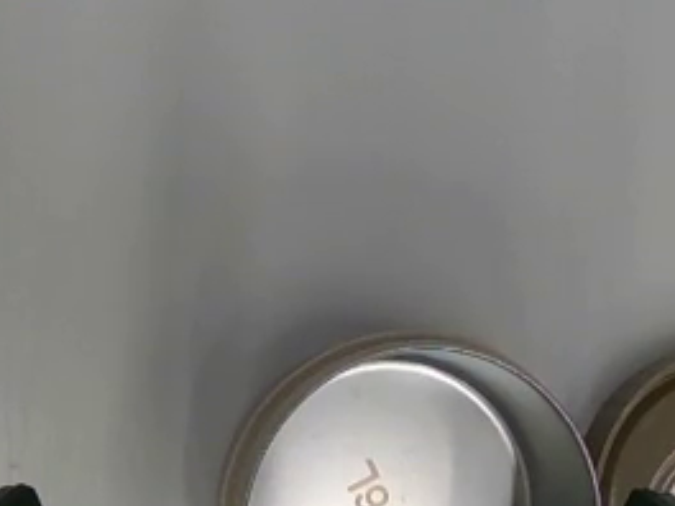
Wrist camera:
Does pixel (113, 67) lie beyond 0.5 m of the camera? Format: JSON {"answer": false}
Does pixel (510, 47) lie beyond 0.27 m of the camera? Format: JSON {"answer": true}
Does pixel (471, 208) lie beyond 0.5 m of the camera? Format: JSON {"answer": false}
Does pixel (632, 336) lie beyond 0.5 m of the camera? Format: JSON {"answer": false}
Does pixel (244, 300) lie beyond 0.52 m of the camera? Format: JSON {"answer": false}
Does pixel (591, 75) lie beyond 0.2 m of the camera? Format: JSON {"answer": true}
